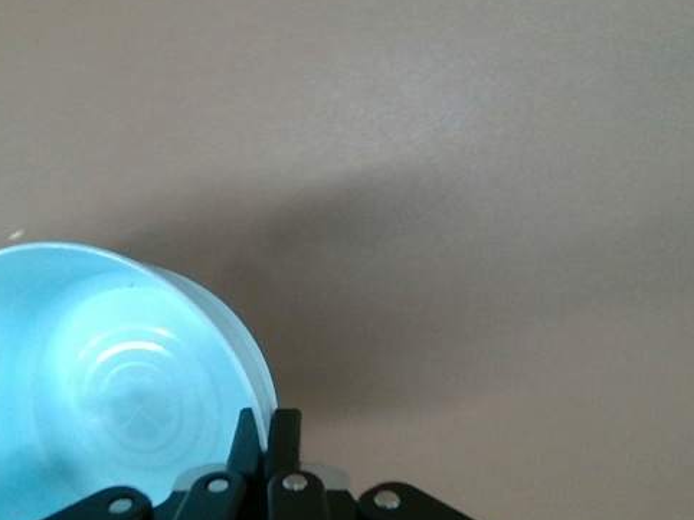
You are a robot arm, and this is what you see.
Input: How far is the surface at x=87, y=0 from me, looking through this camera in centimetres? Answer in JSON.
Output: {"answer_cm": 24.7}
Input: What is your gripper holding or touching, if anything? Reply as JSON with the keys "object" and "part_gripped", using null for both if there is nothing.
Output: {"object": "light blue cup", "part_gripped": "rim"}
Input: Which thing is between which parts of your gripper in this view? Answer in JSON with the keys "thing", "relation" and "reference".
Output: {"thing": "side wall of the light blue cup", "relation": "between", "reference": "black gripper fingers"}
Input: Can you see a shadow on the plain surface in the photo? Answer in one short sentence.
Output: Yes, there is a dark, soft-edged shadow on the surface.
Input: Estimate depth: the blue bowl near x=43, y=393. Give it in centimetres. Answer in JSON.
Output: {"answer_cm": 19.4}
